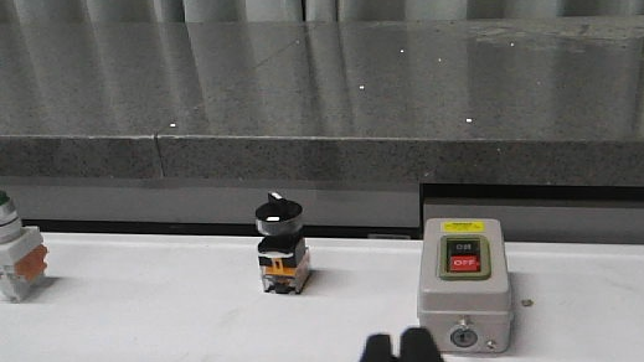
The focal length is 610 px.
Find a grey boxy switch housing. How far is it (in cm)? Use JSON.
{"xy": [464, 306], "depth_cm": 37.6}
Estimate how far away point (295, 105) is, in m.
0.590
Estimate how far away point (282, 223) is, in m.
0.438
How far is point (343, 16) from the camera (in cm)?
105.8
